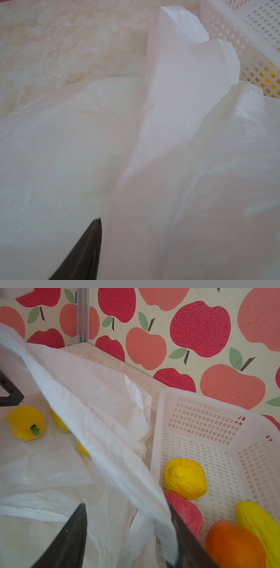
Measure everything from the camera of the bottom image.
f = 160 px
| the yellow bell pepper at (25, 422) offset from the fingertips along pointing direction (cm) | 20.5 |
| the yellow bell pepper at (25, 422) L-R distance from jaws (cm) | left by 18.1 |
